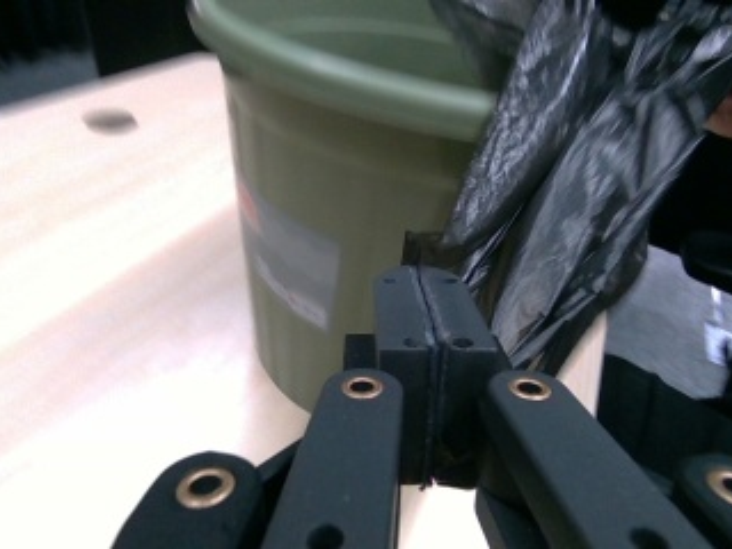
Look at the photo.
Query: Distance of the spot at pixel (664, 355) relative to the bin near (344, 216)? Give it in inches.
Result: 57.5
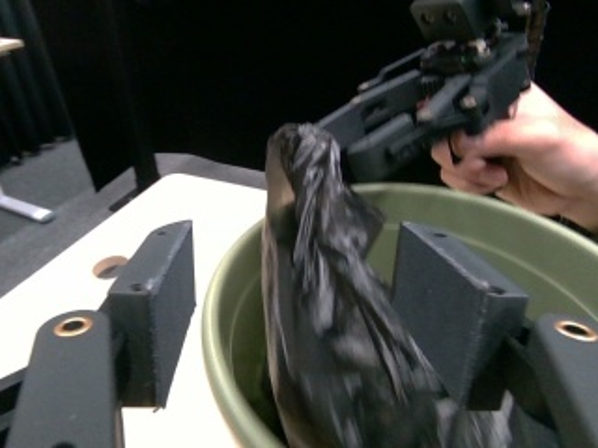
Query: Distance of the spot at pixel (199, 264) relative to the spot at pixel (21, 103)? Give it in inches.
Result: 90.2
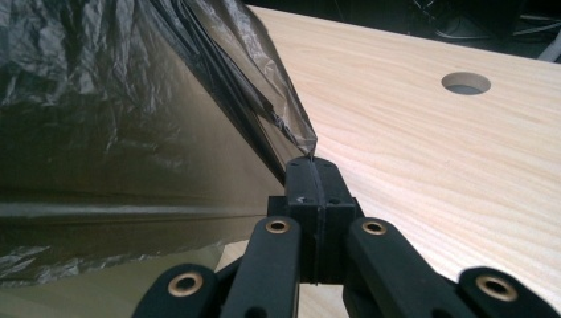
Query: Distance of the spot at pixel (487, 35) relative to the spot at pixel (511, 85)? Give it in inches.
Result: 71.8
